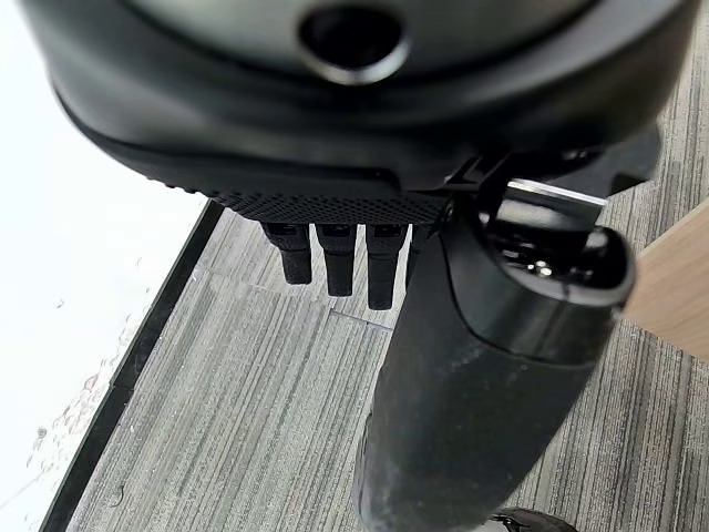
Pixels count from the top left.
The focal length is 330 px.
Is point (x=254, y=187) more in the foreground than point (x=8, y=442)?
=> Yes
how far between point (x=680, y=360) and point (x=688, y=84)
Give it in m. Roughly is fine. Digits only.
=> 0.72
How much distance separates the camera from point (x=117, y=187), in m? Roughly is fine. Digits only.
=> 0.61
